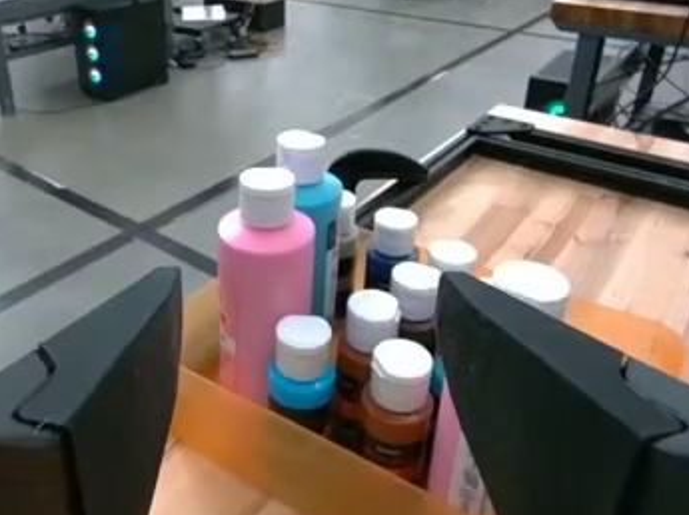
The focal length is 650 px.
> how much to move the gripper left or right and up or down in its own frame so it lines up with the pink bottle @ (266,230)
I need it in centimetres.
Left: 0.6 centimeters, down: 6.7 centimeters
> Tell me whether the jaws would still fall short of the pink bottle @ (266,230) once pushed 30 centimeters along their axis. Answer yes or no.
No
